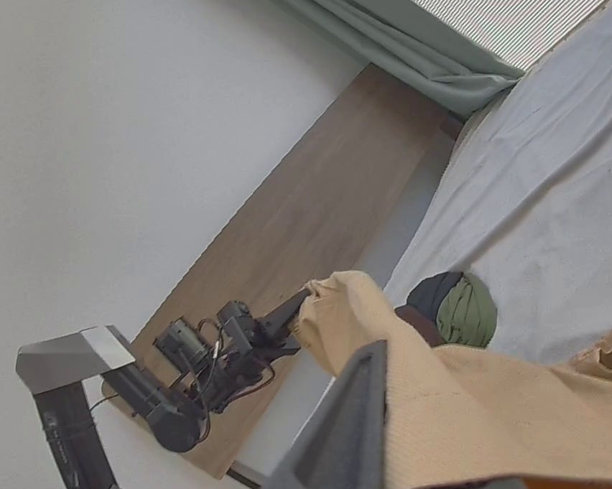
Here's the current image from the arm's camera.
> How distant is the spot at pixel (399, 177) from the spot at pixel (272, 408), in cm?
Roughly 84cm.
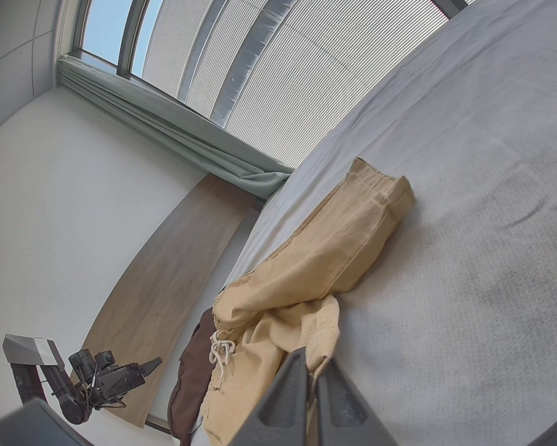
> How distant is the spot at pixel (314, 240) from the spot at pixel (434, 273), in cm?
Roughly 19cm.
